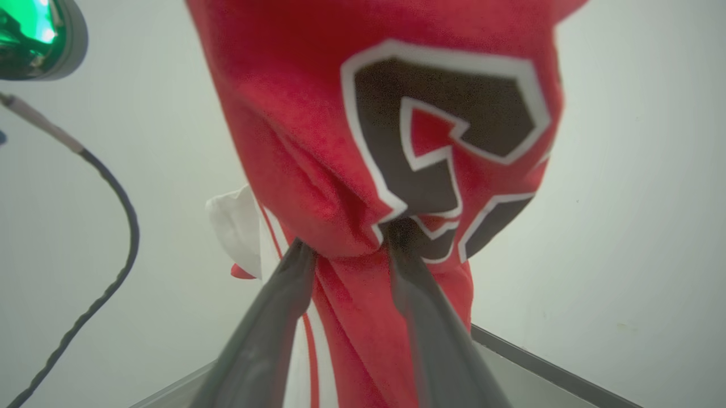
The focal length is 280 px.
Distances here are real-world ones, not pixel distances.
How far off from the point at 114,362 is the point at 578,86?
961 millimetres

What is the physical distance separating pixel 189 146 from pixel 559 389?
95.4cm

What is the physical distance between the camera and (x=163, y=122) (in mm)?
504

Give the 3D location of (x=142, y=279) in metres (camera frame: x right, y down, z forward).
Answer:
(-0.439, 0.107, 0.535)

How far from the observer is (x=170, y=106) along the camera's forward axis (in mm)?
508

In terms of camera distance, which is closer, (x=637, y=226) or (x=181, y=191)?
(x=637, y=226)

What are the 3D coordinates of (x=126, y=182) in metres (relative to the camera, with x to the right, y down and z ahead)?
(-0.430, -0.080, 0.486)

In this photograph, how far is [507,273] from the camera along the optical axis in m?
0.625

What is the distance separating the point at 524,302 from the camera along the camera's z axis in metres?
0.614

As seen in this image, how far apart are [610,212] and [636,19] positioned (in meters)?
0.282

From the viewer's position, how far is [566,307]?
54.7cm

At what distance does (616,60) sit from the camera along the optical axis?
37.8 centimetres

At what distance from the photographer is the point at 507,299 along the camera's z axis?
0.645 m

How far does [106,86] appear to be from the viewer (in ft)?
1.472

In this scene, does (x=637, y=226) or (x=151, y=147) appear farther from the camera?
(x=151, y=147)

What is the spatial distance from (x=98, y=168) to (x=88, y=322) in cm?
27.9
